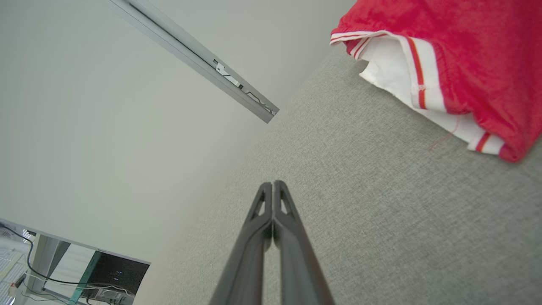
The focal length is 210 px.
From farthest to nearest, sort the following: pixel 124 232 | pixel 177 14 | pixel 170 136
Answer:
1. pixel 124 232
2. pixel 170 136
3. pixel 177 14

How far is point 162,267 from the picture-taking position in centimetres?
49.1

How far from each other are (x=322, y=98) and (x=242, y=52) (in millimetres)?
429

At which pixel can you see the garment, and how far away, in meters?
(457, 55), 0.126 meters

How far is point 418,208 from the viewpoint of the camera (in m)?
0.13

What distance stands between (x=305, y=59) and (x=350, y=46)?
0.46 metres

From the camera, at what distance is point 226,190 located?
39.2cm

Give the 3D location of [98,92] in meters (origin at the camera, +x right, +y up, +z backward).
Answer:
(-0.512, 0.226, -0.607)

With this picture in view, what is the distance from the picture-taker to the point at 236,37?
1.915 feet

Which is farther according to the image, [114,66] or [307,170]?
[114,66]

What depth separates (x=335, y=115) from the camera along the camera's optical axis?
0.799 ft

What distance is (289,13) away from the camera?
1.834 ft

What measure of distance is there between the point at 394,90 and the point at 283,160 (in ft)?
0.49

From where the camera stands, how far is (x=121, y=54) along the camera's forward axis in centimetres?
56.4

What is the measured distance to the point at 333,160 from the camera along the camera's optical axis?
0.21 meters

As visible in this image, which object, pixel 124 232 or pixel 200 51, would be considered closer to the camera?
pixel 200 51

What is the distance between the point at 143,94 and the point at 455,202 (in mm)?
755

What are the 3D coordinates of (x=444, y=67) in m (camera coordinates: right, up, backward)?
(0.110, 0.064, -0.128)
